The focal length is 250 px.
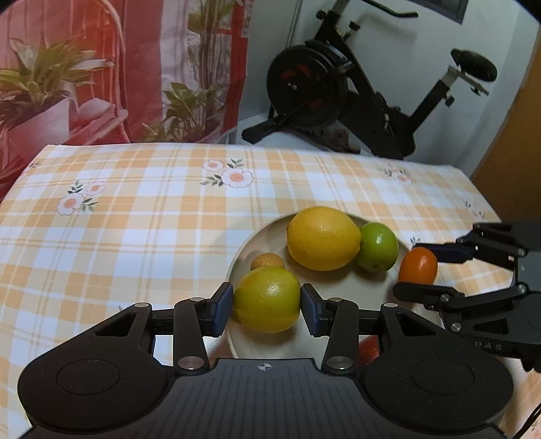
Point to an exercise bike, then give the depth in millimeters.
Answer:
(338, 91), 1032 millimeters

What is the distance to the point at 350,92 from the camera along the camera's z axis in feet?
3.351

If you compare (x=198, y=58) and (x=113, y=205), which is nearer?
(x=113, y=205)

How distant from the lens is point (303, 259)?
0.204 meters

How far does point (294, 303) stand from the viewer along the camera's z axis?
0.465ft

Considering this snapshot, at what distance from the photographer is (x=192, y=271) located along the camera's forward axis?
8.39 inches

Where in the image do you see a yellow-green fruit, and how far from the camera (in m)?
[267,299], 0.139 m

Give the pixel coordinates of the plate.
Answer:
[309,341]

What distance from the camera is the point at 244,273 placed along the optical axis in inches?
7.80

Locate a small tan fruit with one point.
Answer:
(267, 261)

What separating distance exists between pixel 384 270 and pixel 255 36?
53.52 inches

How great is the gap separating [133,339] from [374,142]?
124.4 cm

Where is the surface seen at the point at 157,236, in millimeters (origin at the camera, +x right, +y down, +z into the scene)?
(-105, 8, 231)

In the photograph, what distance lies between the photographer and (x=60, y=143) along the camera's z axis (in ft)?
1.157

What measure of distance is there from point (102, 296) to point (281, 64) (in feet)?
4.387

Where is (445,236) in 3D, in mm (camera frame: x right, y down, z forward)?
(257, 12, 292)

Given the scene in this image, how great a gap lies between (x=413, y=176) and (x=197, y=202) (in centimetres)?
36.1

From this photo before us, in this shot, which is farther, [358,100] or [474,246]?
[358,100]

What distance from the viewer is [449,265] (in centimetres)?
25.8

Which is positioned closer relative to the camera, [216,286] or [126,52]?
[216,286]

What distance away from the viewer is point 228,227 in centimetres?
25.2
